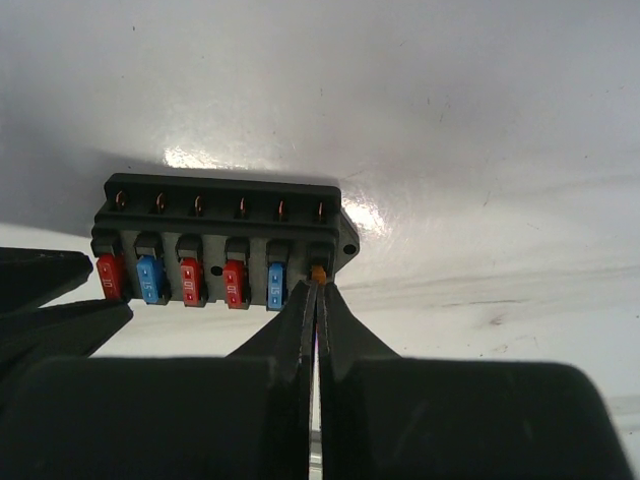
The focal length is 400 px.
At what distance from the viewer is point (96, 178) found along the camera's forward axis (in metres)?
0.17

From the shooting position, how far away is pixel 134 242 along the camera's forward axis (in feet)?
0.47

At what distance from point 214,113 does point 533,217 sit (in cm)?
14.0

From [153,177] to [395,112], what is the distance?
0.10 metres

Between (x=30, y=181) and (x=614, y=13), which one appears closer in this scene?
(x=614, y=13)

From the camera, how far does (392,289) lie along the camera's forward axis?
0.653 ft

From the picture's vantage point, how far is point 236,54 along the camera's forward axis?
0.14 meters

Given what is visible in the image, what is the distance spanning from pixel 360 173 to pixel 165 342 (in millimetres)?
148

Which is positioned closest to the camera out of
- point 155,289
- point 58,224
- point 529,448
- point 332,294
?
point 529,448

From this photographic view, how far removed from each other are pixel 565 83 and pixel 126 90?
158 mm

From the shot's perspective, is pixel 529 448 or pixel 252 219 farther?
pixel 252 219

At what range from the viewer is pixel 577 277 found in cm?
19.3

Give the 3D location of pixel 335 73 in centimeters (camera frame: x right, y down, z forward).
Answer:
(0.6, -5.8, 14.0)

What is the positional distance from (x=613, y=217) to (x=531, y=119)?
6.6 cm

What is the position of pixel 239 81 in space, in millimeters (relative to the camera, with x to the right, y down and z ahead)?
(-29, -56, 142)

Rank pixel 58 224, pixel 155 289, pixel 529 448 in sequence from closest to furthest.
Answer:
pixel 529 448 < pixel 155 289 < pixel 58 224

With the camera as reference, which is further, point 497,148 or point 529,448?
point 497,148

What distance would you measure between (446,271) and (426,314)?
0.100ft

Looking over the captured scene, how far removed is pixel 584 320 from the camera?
211mm

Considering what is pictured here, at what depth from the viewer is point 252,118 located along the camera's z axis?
5.87 inches

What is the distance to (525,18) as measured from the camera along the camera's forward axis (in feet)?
0.42

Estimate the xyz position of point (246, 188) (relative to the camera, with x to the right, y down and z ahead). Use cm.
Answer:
(-2.8, -2.0, 15.4)

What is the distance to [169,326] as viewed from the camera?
218 millimetres
